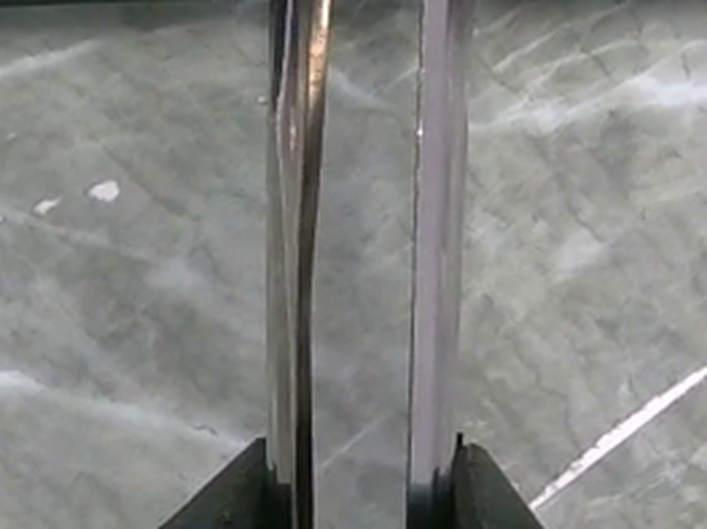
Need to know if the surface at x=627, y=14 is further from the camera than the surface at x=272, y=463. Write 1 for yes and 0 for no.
1
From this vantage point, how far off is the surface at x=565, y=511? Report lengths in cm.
about 21.4 cm
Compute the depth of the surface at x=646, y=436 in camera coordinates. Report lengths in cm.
about 21.3 cm
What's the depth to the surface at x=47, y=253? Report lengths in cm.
about 18.6 cm
